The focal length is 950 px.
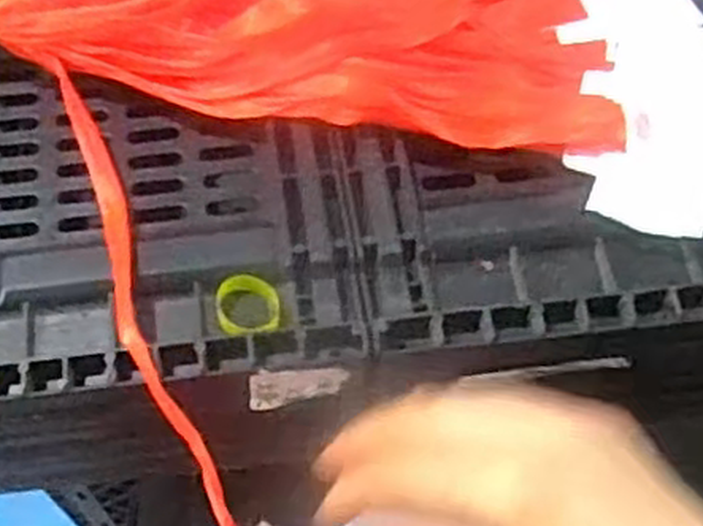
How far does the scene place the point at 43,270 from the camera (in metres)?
0.405

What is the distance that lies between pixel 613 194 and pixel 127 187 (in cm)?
21.1

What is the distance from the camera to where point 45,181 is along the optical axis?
17.02 inches

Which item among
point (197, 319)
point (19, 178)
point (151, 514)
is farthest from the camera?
point (151, 514)

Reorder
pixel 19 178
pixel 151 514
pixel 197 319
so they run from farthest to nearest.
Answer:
pixel 151 514 > pixel 19 178 > pixel 197 319

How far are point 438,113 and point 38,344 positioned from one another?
0.198 metres

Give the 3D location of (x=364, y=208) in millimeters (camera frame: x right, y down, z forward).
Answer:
(5, -23, 414)

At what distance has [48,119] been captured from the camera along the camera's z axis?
1.465ft

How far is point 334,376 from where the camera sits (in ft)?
1.293

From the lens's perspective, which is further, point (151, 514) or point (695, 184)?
point (151, 514)

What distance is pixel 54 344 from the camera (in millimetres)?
388

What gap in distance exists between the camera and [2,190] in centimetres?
43.1

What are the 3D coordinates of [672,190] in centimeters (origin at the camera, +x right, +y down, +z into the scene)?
(13.2, -3.0, 41.4)

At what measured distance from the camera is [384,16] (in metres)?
0.422

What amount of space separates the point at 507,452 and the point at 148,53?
24.4cm

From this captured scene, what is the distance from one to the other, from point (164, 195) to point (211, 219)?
0.027 m

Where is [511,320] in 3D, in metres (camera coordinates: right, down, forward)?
(0.065, 0.024, 0.397)

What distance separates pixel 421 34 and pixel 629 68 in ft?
0.322

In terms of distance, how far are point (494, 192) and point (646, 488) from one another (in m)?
0.163

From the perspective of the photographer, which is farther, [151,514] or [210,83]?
[151,514]

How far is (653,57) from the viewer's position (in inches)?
18.02

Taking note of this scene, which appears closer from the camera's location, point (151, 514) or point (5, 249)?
point (5, 249)

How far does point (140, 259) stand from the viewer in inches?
15.96
